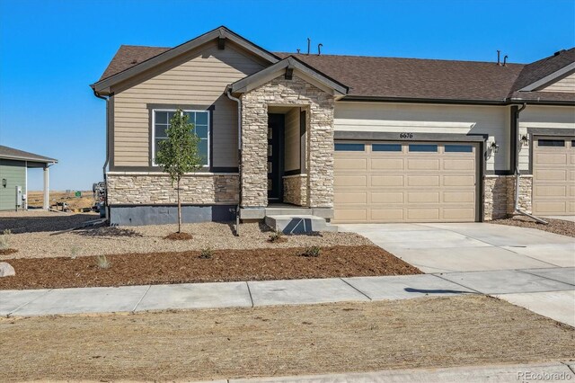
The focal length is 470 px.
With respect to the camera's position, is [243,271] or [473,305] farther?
[243,271]

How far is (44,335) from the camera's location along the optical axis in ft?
17.3

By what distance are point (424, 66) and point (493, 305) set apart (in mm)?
13380

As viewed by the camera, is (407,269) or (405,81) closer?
(407,269)

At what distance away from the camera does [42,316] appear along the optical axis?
6176mm

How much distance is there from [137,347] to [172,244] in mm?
6239

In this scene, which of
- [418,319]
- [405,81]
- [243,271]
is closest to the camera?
[418,319]

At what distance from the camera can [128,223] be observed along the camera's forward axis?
13805 millimetres

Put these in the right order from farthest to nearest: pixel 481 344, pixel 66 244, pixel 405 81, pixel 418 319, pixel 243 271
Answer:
pixel 405 81 > pixel 66 244 > pixel 243 271 > pixel 418 319 > pixel 481 344

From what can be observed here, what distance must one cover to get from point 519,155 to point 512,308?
10.8 metres

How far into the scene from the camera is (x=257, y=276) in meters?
8.46

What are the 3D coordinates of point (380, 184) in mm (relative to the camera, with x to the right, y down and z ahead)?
(3016, -219, 15219)

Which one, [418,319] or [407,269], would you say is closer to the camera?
[418,319]

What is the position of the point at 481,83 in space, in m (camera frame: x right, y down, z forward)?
(6.94, -3.88, 16.81)

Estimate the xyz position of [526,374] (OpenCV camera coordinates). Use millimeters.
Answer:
(2184, 1674, 4297)

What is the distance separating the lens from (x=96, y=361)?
4469mm

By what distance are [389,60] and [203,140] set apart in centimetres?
861

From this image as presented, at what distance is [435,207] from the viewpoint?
1562 cm

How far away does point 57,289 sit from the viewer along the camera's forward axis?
762 cm

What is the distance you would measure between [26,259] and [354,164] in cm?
949

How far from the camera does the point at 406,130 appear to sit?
1530 centimetres

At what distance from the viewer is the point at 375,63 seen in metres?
18.0

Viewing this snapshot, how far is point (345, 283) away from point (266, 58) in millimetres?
8637
